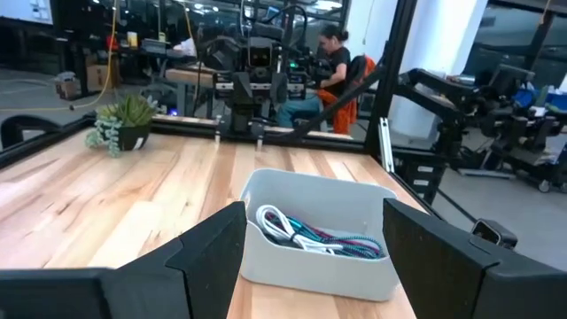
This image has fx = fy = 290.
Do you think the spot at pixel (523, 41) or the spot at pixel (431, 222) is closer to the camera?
The spot at pixel (431, 222)

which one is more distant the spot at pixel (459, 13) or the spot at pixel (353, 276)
The spot at pixel (459, 13)

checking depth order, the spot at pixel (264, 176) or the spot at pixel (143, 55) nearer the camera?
The spot at pixel (264, 176)

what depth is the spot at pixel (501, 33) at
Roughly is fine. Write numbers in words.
Four hundred seventy-four centimetres

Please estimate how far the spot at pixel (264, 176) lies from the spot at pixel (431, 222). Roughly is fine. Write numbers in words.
Thirty-two centimetres

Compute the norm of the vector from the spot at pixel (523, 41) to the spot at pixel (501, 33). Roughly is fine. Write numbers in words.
Thirty-eight centimetres

